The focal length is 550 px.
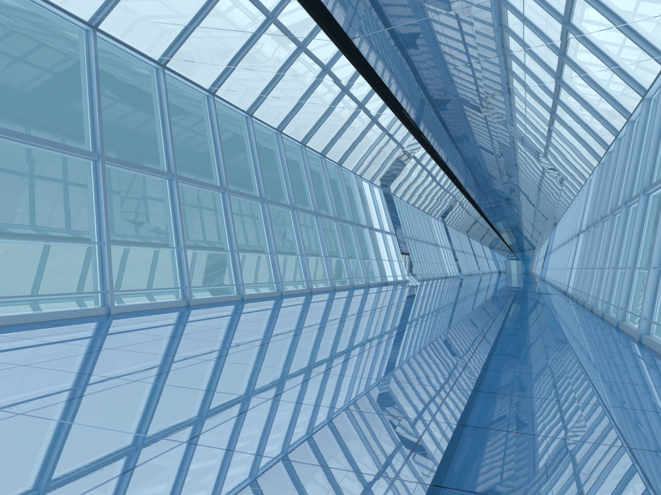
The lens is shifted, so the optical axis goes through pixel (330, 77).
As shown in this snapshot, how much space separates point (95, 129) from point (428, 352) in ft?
19.8

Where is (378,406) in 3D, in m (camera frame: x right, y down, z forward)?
(0.30, 2.04, 3.38)

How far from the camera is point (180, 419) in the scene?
2938 millimetres

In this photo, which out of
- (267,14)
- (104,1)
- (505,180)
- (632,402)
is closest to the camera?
(632,402)

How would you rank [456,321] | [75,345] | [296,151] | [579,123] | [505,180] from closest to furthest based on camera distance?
[75,345], [456,321], [579,123], [505,180], [296,151]

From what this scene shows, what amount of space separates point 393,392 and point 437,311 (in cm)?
724

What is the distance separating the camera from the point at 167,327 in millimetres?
6552

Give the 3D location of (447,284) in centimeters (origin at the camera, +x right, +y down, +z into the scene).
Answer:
(546, 967, 2548)

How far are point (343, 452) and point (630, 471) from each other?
130 cm

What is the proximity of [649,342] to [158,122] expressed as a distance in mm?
42173

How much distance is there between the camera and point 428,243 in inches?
1461

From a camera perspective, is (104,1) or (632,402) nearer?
(632,402)

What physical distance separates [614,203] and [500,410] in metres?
11.3

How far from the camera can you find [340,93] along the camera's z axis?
9908mm

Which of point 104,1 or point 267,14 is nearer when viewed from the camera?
point 267,14

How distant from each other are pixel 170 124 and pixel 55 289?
133 ft

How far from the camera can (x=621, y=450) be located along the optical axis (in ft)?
9.01

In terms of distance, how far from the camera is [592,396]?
393 cm

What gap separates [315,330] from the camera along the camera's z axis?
22.6 feet

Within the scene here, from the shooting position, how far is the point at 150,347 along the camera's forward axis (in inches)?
202

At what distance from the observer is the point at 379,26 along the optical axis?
6.82 metres

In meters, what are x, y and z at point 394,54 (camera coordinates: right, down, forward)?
(0.90, -0.32, 7.70)

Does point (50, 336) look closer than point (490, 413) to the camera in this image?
No
